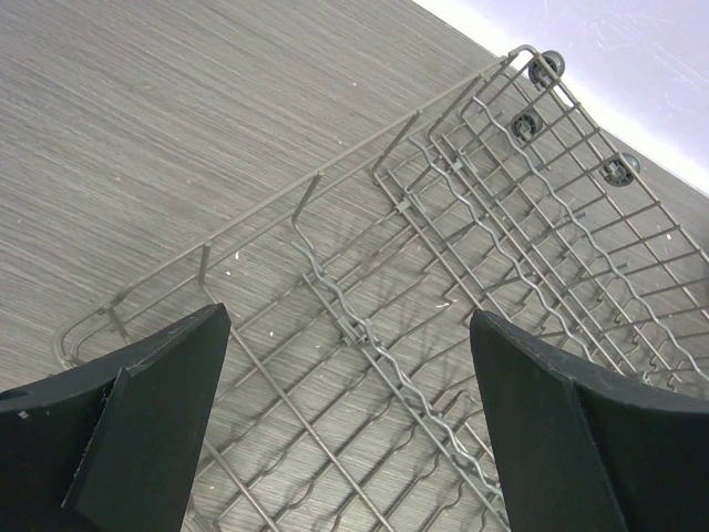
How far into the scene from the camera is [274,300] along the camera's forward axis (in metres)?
0.325

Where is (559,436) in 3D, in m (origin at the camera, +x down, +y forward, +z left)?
(0.034, 0.086, -0.041)

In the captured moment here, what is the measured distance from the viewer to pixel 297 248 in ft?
1.122

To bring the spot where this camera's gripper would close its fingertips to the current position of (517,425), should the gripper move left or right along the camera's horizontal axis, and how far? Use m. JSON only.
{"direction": "right", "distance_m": 0.043}

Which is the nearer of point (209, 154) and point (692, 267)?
point (209, 154)

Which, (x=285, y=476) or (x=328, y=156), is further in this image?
(x=328, y=156)

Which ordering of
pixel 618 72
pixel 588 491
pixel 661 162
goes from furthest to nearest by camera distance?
pixel 661 162, pixel 618 72, pixel 588 491

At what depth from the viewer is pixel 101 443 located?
7.6 cm

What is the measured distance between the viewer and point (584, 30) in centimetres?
48.9

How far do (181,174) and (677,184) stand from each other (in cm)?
61.7

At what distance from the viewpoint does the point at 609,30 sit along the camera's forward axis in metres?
0.481

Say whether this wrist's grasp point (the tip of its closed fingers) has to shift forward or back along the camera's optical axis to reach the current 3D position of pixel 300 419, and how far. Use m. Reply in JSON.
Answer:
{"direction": "forward", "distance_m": 0.154}

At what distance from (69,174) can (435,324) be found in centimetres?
30.2

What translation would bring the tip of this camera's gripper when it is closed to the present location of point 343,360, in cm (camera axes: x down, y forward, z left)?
(5.4, 18.3, 0.6)

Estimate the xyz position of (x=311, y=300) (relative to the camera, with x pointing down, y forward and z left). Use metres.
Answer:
(0.026, 0.339, 0.033)

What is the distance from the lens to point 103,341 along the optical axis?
27.9 centimetres

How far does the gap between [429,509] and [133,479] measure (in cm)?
29.0

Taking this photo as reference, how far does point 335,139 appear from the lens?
0.394m

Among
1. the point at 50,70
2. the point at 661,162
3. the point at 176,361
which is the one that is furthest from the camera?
the point at 661,162

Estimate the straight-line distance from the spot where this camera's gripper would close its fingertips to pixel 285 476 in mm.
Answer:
195

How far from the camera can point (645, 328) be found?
0.467 metres

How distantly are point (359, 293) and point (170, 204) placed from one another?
0.526 ft

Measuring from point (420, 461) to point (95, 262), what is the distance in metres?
0.275

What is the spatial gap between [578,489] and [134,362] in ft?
0.301

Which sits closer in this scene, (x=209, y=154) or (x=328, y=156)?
(x=209, y=154)

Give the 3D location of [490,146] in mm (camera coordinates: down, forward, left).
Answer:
(-130, 463, -145)

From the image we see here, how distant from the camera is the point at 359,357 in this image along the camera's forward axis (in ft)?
1.109
